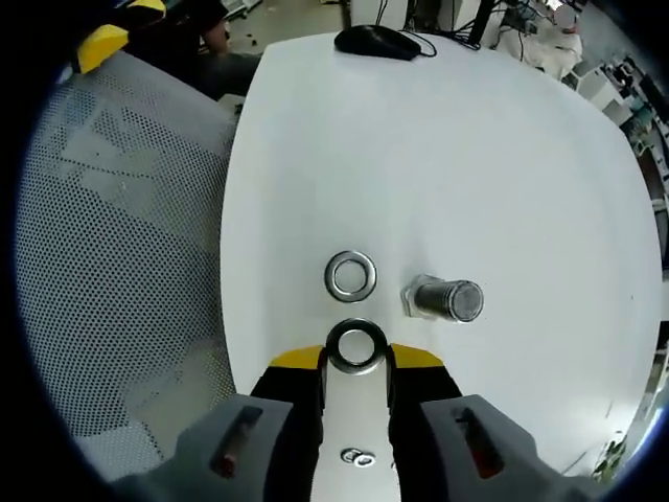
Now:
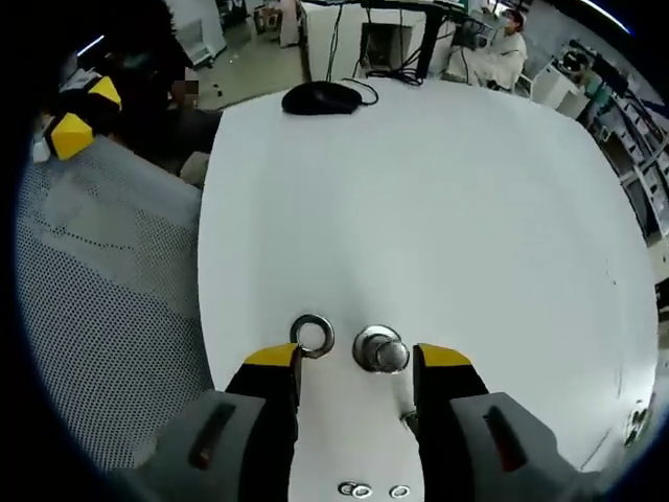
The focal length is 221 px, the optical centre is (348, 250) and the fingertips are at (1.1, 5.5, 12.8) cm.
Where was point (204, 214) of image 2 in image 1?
[238, 140]
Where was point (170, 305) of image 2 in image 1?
[186, 238]
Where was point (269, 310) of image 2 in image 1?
[301, 249]
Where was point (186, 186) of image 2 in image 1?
[221, 110]
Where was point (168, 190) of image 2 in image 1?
[201, 113]
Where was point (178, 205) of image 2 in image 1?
[210, 129]
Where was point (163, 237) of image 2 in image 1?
[187, 164]
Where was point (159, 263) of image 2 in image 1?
[179, 191]
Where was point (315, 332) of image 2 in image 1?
[354, 271]
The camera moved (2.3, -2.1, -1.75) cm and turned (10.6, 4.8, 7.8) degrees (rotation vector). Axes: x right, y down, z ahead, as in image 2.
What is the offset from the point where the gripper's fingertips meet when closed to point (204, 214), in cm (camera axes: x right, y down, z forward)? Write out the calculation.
Match in image 1: (238, 140)
Lens distortion: too large to triangulate
Depth by eye ≈ 20.9 cm
Right of the camera ≈ -16.3 cm
Down from the camera ≈ -4.1 cm
From the fingertips = (right, down, depth) − fingertips = (-16.3, -4.1, 20.9) − (1.1, 5.5, 12.8) = (-17.4, -9.6, 8.1) cm
Between the fingers? no
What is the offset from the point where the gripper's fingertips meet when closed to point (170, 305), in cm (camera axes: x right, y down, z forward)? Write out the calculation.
Match in image 1: (186, 238)
Lens distortion: too large to triangulate
Depth by eye ≈ 16.4 cm
Right of the camera ≈ -17.9 cm
Down from the camera ≈ 5.6 cm
From the fingertips = (right, down, depth) − fingertips = (-17.9, 5.6, 16.4) − (1.1, 5.5, 12.8) = (-19.0, 0.1, 3.6) cm
Between the fingers? no
